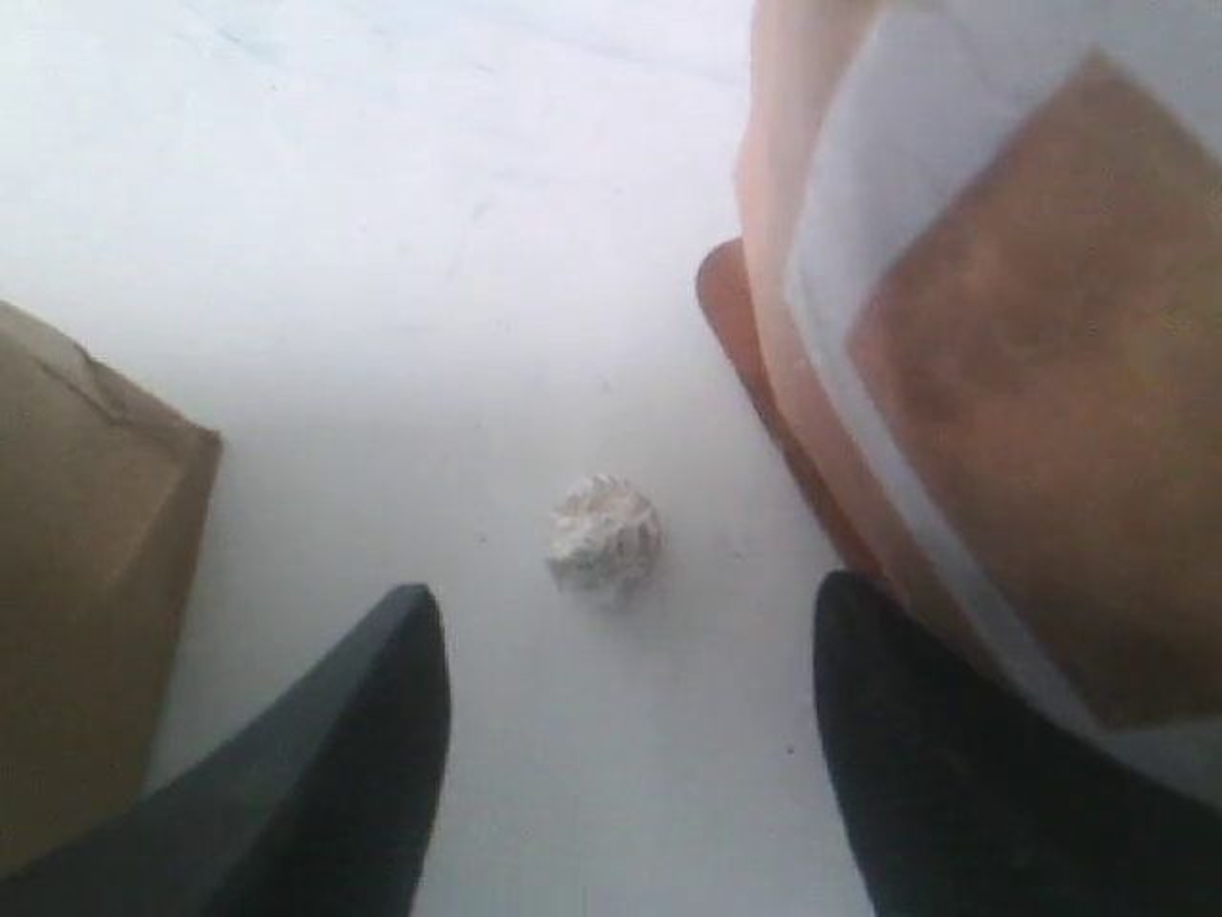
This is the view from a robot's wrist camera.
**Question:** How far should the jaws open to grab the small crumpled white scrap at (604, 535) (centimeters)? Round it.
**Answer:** Something like 2 cm.

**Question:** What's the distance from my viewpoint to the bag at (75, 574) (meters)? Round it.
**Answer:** 0.14 m, roughly.

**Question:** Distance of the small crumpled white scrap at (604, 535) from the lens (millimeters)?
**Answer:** About 149 mm.

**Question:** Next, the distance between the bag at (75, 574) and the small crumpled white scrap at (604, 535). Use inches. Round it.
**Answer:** Estimated: 3 in.

